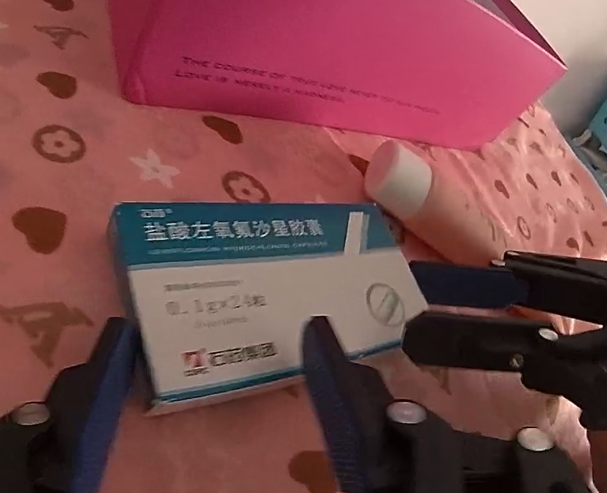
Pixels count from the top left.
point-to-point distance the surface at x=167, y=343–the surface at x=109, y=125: 4.1 inches.
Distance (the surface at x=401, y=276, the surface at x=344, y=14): 4.5 inches.
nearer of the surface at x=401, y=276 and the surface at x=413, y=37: The surface at x=401, y=276.
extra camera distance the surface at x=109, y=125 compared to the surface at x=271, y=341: 1.5 inches.
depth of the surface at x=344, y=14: 7.0 inches.
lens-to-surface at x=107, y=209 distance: 5.8 inches.
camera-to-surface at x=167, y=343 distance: 4.5 inches.
